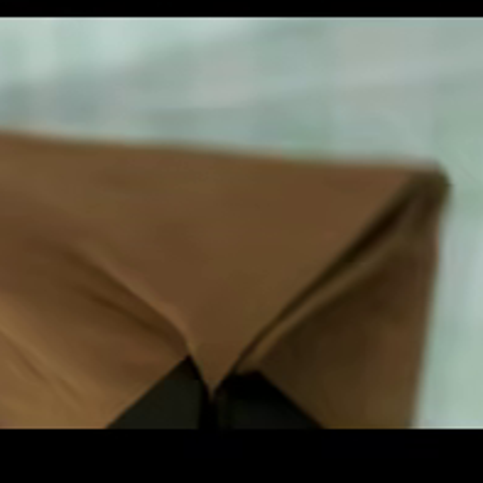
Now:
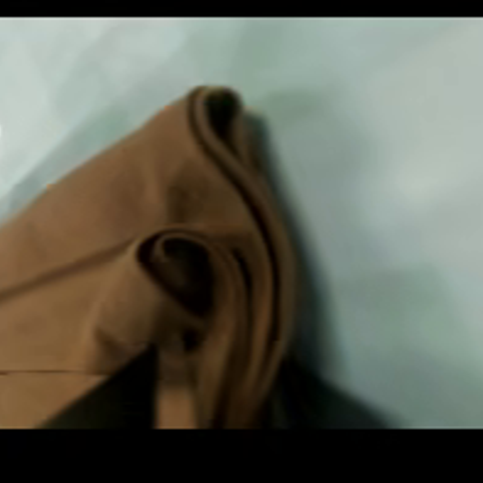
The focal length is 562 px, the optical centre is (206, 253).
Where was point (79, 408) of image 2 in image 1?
moved
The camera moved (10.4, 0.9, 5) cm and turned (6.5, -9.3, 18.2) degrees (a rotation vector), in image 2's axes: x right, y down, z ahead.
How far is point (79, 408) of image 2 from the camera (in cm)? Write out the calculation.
Same point in image 1: it moved, so can't triangulate
Depth ≈ 13.8 cm
